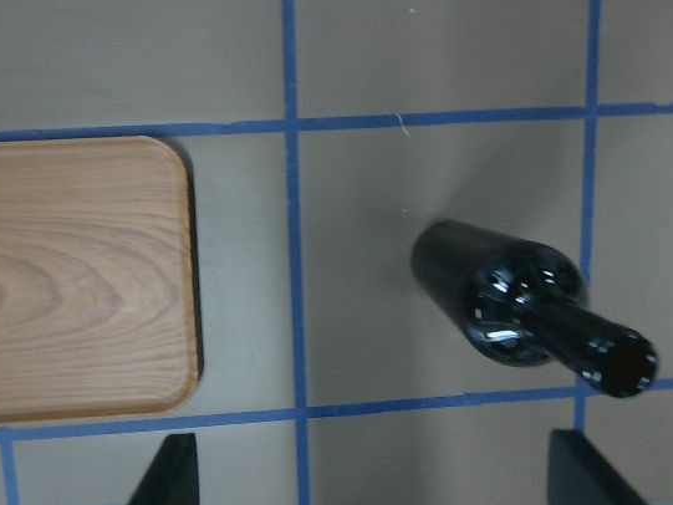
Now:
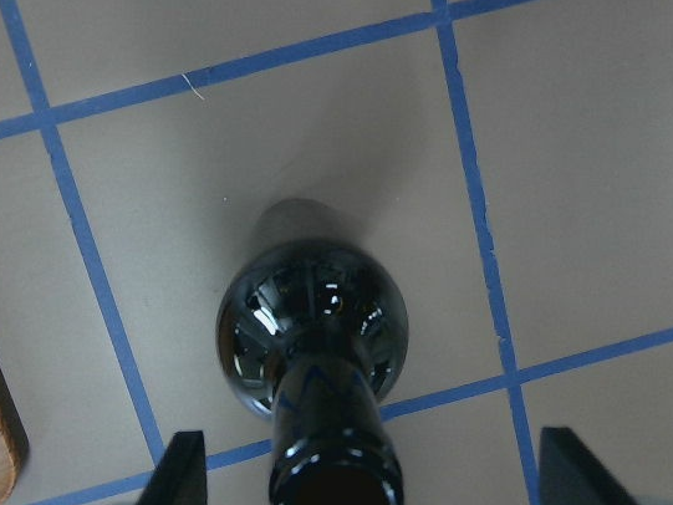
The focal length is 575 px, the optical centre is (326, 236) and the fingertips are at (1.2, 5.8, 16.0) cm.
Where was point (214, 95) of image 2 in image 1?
[416, 133]
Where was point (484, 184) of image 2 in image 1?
[593, 239]
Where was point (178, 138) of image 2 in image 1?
[382, 159]
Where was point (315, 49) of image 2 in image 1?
[496, 116]
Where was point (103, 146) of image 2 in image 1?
[327, 154]
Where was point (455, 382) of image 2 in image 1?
[535, 385]
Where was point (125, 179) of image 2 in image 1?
[335, 181]
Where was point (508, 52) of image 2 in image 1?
[629, 145]
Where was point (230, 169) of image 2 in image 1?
[412, 189]
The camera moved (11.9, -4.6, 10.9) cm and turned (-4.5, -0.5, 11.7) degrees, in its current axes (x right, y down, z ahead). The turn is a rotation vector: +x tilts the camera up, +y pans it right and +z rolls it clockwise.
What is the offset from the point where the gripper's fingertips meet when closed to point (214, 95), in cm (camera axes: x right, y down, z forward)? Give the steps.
In image 1: (416, 133)
Lens distortion: small
Without the rotation = (416, 133) rotated by (4.5, 0.5, -11.7) degrees = (395, 69)
Parallax in x = 395 − 214 = 181 px
Pixels from centre = 395 − 326 = 69 px
Depth = (focal length × move right − pixels from centre × move ahead) / parallax = (575 × 11.9 − 69 × 10.9) / 181 = (6842.5 − 752.1) / 181 = 6090.4 / 181 = 33.6 cm
Right of the camera = (x − centre x) × depth / focal length = (214 − 326) × 33.6 / 575 = -6.5 cm
Down from the camera = (y − centre y) × depth / focal length = (95 − 236) × 33.6 / 575 = -8.2 cm
Offset = (right, down, depth) − fingertips = (-6.5, -8.2, 33.6) − (1.2, 5.8, 16.0) = (-7.7, -14.0, 17.6) cm
Between the fingers? no
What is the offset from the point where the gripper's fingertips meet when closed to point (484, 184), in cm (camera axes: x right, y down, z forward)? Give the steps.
In image 1: (593, 239)
Lens distortion: small
Without the rotation = (593, 239) rotated by (4.5, 0.5, -11.7) degrees = (591, 139)
Parallax in x = 591 − 484 = 107 px
Pixels from centre = 591 − 326 = 265 px
Depth = (focal length × move right − pixels from centre × move ahead) / parallax = (575 × 11.9 − 265 × 10.9) / 107 = (6842.5 − 2888.5) / 107 = 3954 / 107 = 37.0 cm
Right of the camera = (x − centre x) × depth / focal length = (484 − 326) × 37.0 / 575 = 10.2 cm
Down from the camera = (y − centre y) × depth / focal length = (184 − 236) × 37.0 / 575 = -3.3 cm
Offset = (right, down, depth) − fingertips = (10.2, -3.3, 37.0) − (1.2, 5.8, 16.0) = (9.0, -9.1, 21.0) cm
Between the fingers? no
